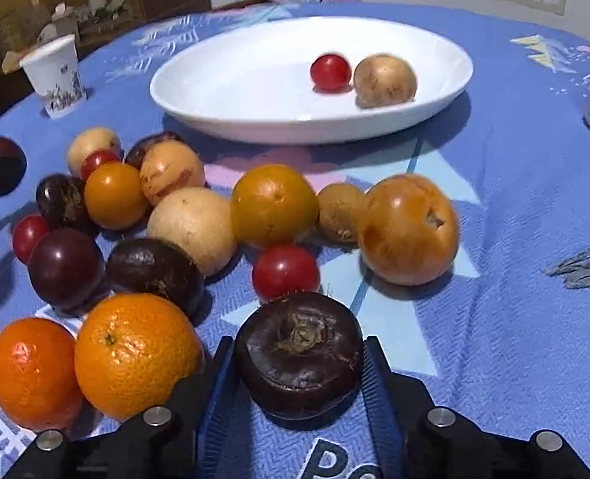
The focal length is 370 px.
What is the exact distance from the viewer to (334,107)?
0.254m

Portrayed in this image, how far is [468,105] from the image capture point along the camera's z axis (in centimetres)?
26.0

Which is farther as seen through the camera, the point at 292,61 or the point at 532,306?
the point at 292,61

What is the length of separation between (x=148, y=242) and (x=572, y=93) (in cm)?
39.8

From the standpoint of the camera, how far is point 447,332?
0.134m

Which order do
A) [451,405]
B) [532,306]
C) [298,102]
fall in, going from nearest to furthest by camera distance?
[451,405], [532,306], [298,102]

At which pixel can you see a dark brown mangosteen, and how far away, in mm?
(299, 355), 110 mm

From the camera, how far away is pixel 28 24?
4.259 feet

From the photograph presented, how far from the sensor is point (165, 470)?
0.201 ft

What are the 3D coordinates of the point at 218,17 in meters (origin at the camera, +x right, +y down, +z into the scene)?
(-0.133, -0.385, 0.551)

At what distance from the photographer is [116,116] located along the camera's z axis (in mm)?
318

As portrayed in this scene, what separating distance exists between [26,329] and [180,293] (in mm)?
63

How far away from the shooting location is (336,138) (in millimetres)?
200

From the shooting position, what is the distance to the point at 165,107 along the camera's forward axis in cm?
21.8

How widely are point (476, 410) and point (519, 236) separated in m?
0.095

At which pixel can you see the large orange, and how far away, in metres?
(136, 355), 0.102 metres

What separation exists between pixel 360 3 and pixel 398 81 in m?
0.395

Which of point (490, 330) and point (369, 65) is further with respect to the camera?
point (369, 65)

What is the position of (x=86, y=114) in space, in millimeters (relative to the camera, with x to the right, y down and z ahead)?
(-224, -136, 339)
